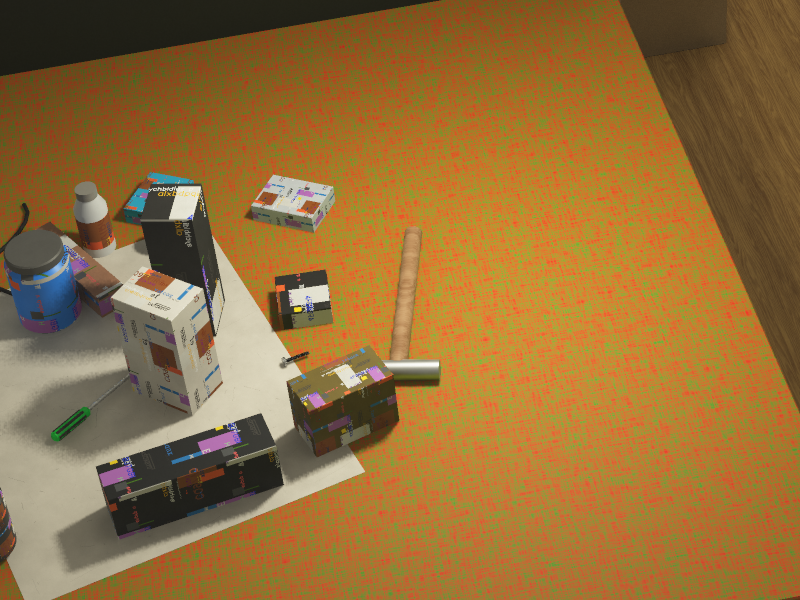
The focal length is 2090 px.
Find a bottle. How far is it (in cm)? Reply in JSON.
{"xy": [93, 221], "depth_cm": 291.3}
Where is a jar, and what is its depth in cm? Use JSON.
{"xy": [42, 281], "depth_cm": 278.0}
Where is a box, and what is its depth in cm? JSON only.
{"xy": [167, 340], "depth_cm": 262.3}
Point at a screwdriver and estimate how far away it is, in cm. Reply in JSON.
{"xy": [81, 415], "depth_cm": 270.5}
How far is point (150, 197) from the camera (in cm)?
271.4
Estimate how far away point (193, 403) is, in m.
2.69
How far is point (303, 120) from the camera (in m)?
3.15
